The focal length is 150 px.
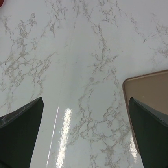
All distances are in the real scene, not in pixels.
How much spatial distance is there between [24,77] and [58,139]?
20.7cm

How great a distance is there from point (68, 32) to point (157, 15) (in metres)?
0.26

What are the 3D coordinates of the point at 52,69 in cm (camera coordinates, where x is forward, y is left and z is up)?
(44.2, 9.0, 4.1)

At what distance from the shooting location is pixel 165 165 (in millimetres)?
81

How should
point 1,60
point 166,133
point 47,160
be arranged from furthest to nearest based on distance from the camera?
point 1,60 → point 47,160 → point 166,133

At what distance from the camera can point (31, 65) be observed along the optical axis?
461 millimetres

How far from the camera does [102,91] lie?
396 millimetres

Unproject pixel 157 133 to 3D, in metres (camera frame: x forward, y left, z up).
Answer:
(0.090, -0.044, -0.029)

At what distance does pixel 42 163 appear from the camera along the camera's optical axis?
389mm

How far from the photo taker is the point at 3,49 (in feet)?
1.63

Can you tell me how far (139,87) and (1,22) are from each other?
0.50m

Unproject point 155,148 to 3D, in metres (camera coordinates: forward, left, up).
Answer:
(0.093, -0.044, -0.039)

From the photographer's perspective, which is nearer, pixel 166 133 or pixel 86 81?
pixel 166 133

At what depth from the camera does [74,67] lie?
0.43 meters

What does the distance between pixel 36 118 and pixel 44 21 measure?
0.43 meters

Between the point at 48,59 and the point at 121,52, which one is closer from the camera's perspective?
the point at 121,52

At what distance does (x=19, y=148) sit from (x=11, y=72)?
0.42m

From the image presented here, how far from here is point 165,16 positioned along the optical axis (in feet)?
1.33

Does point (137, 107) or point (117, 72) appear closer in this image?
point (137, 107)

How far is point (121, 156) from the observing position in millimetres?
353

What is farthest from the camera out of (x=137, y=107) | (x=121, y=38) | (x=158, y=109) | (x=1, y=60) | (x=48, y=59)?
(x=1, y=60)

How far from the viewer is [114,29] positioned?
429 millimetres

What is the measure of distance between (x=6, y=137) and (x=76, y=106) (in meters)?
0.32
